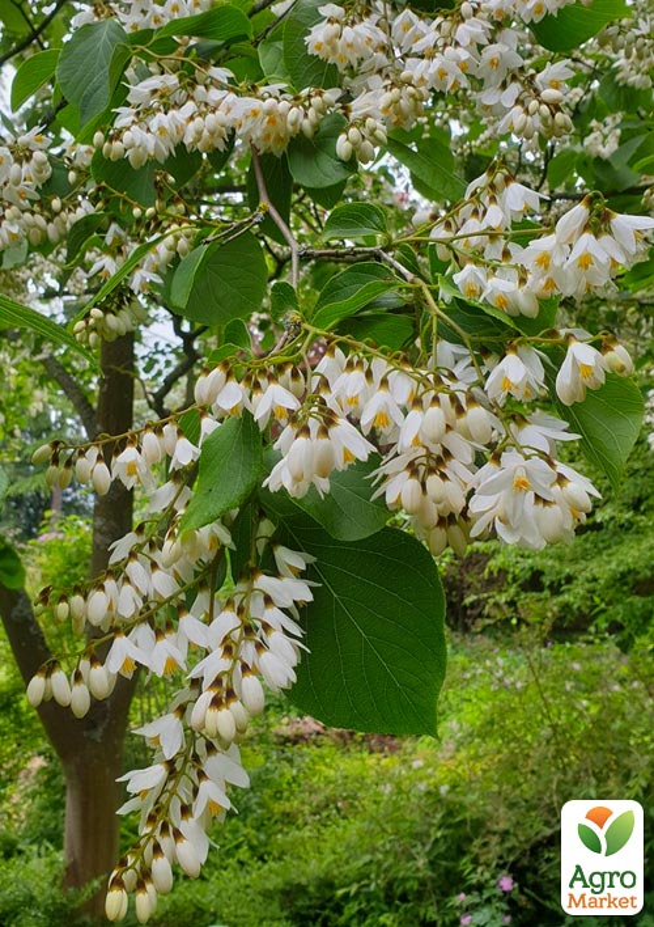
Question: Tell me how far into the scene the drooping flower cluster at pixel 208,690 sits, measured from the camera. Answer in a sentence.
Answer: Along the camera's viewing axis, the drooping flower cluster at pixel 208,690 is 58.9 centimetres out.

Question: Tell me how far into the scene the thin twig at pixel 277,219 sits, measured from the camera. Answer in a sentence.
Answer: Along the camera's viewing axis, the thin twig at pixel 277,219 is 73.8 centimetres out.

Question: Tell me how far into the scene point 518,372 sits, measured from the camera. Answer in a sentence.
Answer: Along the camera's viewing axis, point 518,372 is 58.7 centimetres out.

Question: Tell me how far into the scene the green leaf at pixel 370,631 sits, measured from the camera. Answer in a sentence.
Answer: Along the camera's viewing axis, the green leaf at pixel 370,631 is 64.4 centimetres out.

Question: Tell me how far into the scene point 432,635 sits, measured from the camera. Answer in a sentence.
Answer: Along the camera's viewing axis, point 432,635 is 64.4 centimetres out.

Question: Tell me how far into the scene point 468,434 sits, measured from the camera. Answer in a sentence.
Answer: Along the camera's viewing axis, point 468,434 is 58.1 centimetres out.

